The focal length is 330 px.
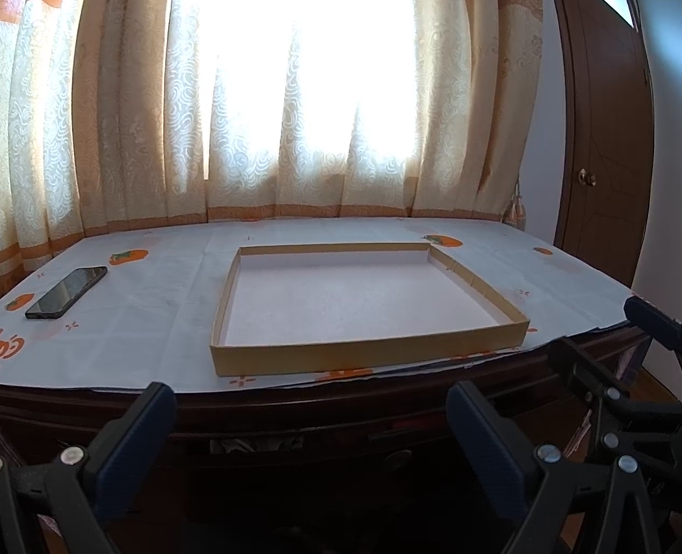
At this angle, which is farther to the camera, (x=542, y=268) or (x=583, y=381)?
(x=542, y=268)

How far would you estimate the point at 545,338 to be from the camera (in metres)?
0.30

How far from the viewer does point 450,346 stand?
0.27 meters

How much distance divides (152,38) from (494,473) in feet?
2.58

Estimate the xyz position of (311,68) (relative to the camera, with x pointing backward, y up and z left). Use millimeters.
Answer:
(-563, 417, 48)

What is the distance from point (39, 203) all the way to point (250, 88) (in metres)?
0.55

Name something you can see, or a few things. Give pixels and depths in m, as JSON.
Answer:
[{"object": "table", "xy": [169, 301], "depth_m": 0.344}, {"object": "flat cardboard tray", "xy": [373, 351], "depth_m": 0.252}, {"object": "dark phone", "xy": [66, 293], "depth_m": 0.339}]

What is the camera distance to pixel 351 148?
654 mm

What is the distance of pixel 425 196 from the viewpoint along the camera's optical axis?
73.2cm

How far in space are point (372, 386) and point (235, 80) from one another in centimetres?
60.0

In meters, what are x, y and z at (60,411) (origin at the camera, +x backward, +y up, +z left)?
(-0.185, -0.113, 0.235)

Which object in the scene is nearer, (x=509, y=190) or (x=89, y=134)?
(x=89, y=134)

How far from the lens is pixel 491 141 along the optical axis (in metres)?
0.71

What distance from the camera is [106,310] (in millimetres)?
315

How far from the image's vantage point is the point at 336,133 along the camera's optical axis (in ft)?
2.09

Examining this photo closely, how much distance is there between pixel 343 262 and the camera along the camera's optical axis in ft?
1.53

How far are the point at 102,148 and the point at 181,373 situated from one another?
59.7cm

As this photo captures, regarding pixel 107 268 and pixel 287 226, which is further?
pixel 287 226
